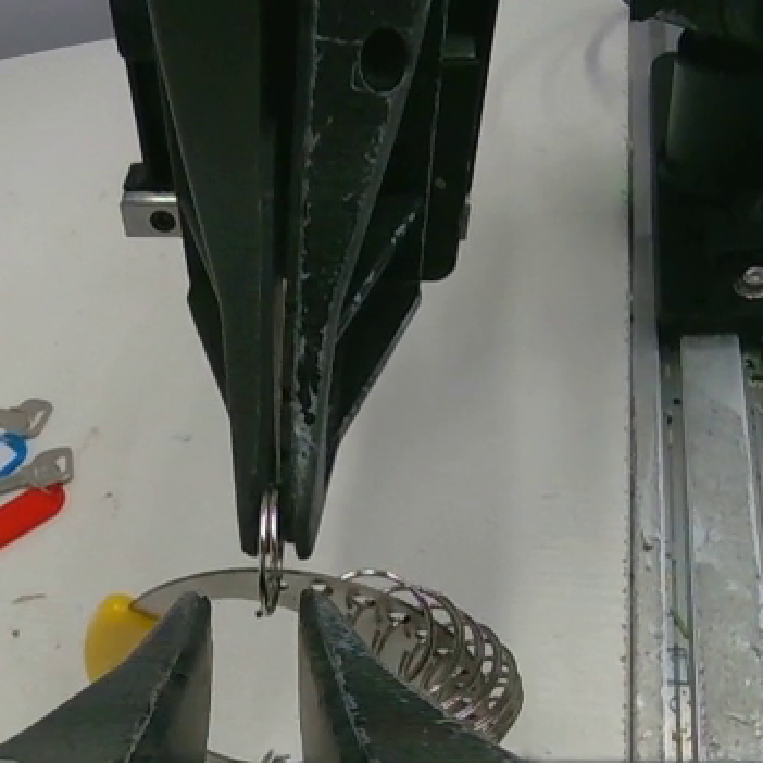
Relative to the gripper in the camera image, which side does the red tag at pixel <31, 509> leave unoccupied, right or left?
right
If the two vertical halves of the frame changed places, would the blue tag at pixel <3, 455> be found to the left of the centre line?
no
